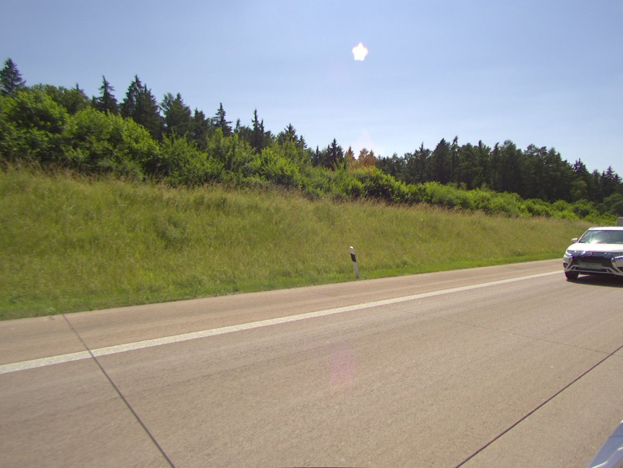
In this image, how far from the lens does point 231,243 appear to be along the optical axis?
1445 cm

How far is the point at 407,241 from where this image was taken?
20.4 metres

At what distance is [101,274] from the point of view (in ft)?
34.4

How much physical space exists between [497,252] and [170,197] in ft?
59.5

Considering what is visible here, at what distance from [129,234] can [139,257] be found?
1785mm

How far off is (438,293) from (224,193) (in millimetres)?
11372

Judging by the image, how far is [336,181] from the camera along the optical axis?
2694cm

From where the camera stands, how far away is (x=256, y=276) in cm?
1094

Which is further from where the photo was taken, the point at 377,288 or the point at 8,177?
the point at 8,177

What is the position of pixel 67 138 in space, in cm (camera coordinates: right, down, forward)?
(-1054, -399, 1705)

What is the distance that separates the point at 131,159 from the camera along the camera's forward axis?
60.4 ft

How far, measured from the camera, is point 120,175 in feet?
55.8

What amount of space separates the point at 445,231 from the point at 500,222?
10.8m

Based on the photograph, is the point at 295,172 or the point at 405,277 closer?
the point at 405,277

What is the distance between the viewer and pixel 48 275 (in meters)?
9.77

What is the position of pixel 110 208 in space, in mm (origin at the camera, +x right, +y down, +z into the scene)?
(-6931, -855, 13556)

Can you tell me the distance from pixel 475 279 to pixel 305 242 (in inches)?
282

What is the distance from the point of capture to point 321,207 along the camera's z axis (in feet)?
66.8

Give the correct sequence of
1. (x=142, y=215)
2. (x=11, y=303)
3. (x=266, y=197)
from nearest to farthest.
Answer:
(x=11, y=303), (x=142, y=215), (x=266, y=197)

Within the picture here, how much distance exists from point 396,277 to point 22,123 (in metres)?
15.9

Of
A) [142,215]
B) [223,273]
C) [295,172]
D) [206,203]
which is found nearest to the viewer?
[223,273]

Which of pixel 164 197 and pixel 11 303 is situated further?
pixel 164 197

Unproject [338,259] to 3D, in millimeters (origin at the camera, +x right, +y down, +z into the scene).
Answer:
(1052, 953, 15050)
